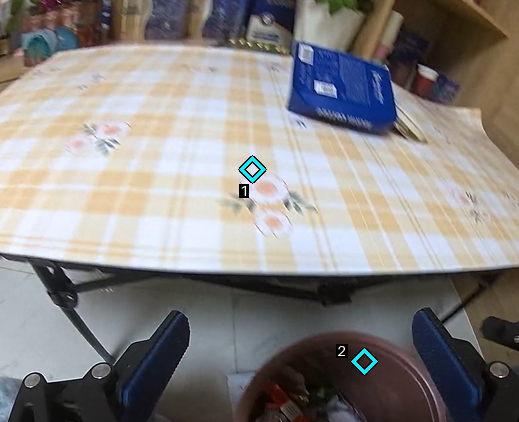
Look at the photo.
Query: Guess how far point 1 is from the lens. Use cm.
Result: 24.8
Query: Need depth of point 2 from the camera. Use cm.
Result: 32.7
